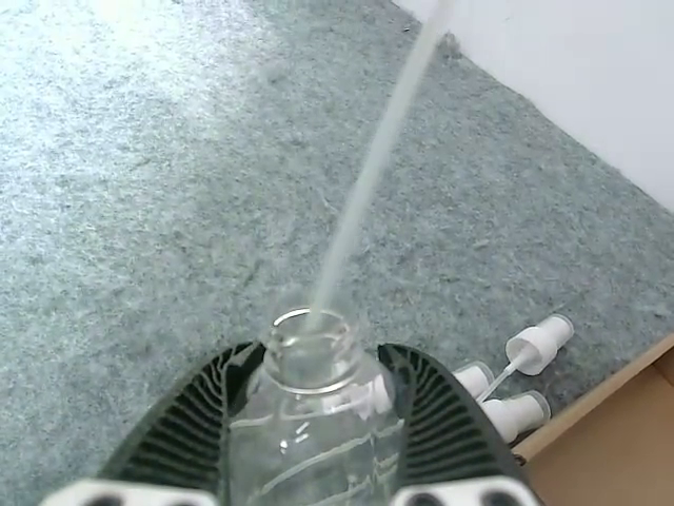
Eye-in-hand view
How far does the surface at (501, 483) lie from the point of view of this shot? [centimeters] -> The camera sees the surface at (501, 483) at a depth of 7.7 centimeters.
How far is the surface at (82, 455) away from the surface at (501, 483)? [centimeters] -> The vector from the surface at (82, 455) to the surface at (501, 483) has a length of 20.0 centimeters.
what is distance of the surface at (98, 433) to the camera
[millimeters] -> The surface at (98, 433) lies at roughly 215 millimeters from the camera.
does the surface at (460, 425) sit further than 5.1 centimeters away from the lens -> Yes
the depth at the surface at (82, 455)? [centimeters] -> From the viewpoint of this photo, the surface at (82, 455) is 20.9 centimeters away.
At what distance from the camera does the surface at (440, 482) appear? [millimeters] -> The surface at (440, 482) is at a depth of 79 millimeters.
